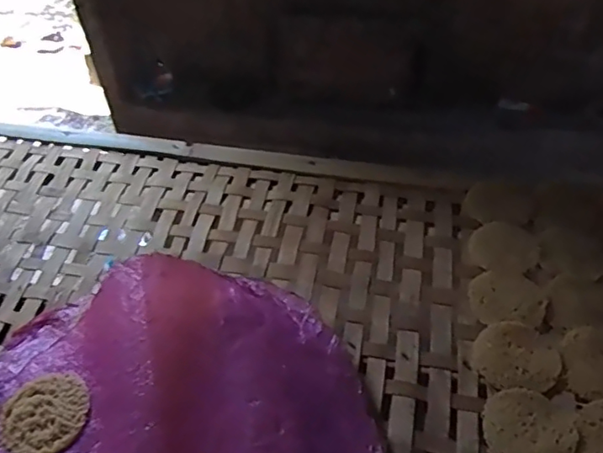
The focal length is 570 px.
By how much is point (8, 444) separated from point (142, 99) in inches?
29.03

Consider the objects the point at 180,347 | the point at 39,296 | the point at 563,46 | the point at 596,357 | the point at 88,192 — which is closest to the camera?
the point at 180,347

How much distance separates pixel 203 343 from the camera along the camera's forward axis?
0.519 meters

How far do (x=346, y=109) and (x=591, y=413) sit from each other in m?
0.644

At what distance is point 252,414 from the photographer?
0.492m

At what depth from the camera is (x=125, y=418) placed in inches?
18.04

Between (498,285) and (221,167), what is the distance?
1.277 ft

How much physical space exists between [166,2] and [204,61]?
0.132m

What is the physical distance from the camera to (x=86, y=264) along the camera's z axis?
67.7 cm

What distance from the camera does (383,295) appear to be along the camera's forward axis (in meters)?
0.651

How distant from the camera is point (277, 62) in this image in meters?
1.033

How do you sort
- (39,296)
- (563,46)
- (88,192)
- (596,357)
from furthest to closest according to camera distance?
1. (563,46)
2. (88,192)
3. (39,296)
4. (596,357)

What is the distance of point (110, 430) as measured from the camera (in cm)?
46.4

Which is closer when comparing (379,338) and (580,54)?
(379,338)

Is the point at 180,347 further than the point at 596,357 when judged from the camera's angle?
No

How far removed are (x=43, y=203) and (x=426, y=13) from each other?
663 mm

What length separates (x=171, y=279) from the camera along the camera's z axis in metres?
0.543

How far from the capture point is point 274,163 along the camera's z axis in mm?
786

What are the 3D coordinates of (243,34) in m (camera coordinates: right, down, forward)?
(-0.105, -0.344, 1.032)

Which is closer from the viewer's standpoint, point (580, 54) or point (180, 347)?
point (180, 347)

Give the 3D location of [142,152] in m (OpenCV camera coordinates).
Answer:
(-0.226, -0.104, 0.805)

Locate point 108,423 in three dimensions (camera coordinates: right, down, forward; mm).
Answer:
(-163, 166, 471)

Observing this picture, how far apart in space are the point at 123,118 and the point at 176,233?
18.25 inches
